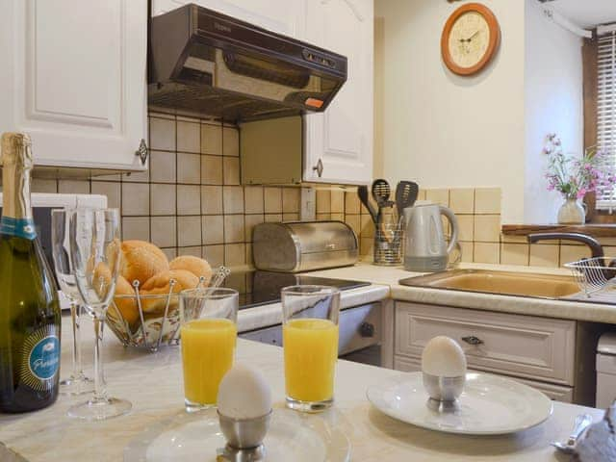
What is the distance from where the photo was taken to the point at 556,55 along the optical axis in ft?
7.79

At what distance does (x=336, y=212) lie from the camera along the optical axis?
253 centimetres

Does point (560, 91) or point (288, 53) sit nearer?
point (288, 53)

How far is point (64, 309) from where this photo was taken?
51.1 inches

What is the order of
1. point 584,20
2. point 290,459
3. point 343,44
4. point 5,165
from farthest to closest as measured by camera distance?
point 584,20
point 343,44
point 5,165
point 290,459

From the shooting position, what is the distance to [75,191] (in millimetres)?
1612

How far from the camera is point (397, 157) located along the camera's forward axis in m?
2.55

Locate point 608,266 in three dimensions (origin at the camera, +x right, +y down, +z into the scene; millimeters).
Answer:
(968, 113, 1769)

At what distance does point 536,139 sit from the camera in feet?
7.36

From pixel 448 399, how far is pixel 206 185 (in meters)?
1.51

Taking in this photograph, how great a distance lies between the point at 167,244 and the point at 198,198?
0.70 feet

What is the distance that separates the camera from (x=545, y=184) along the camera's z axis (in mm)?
2299

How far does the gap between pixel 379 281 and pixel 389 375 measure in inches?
41.0

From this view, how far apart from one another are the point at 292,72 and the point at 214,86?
0.28 metres

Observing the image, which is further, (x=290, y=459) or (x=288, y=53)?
(x=288, y=53)

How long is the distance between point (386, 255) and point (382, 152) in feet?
1.88

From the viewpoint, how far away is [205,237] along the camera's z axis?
1995 mm

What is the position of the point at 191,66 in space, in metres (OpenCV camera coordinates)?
(-0.31, -0.43, 1.44)

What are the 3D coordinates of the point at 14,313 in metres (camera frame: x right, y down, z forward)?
(-0.36, 0.10, 0.67)

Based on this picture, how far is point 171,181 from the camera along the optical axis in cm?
188

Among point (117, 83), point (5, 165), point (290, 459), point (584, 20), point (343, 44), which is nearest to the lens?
point (290, 459)

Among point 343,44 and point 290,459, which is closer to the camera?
point 290,459

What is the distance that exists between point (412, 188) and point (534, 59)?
0.72m
